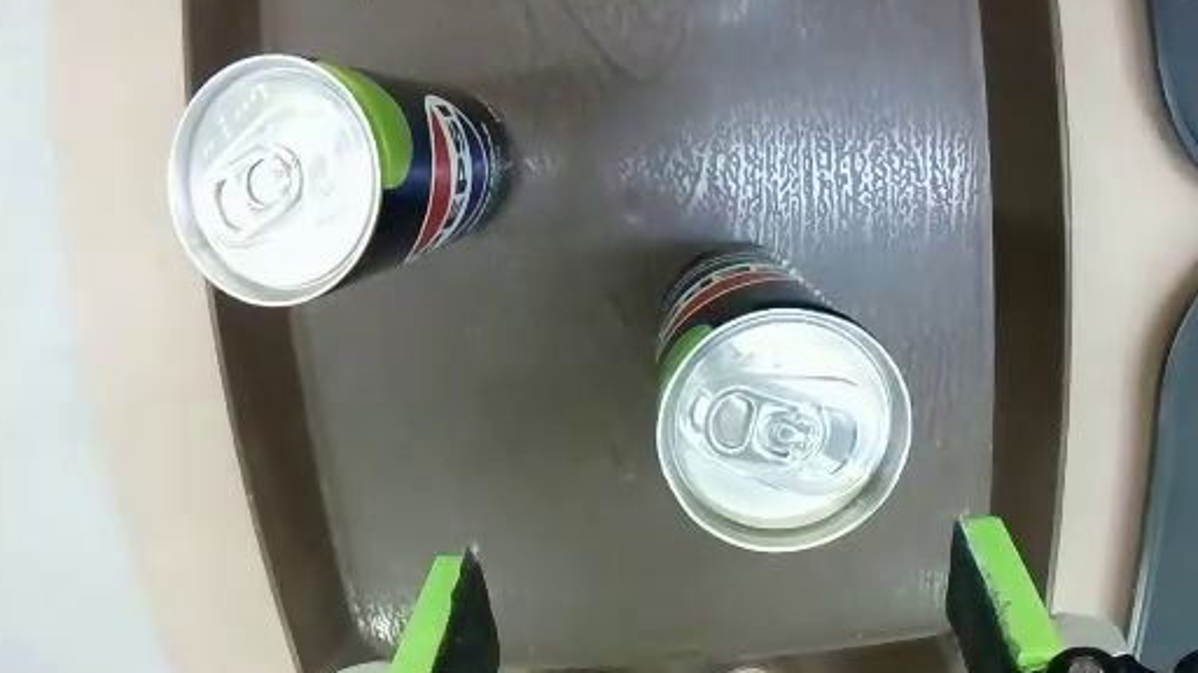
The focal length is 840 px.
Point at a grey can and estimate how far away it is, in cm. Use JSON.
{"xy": [785, 417], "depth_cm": 16.5}
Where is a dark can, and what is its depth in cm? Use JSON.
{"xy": [318, 174], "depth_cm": 15.6}
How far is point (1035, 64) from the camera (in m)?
0.25
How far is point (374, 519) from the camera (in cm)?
29.9
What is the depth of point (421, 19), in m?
0.26
